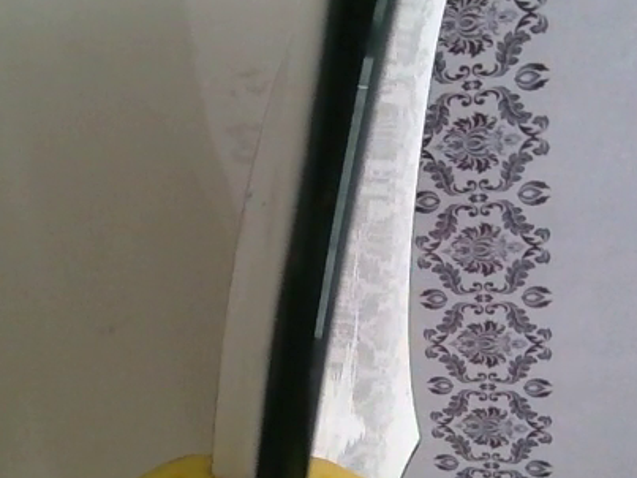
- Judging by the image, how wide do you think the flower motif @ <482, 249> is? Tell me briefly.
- Roughly 2.8 centimetres.
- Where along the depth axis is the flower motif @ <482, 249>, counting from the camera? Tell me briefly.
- Roughly 34.2 centimetres from the viewpoint.
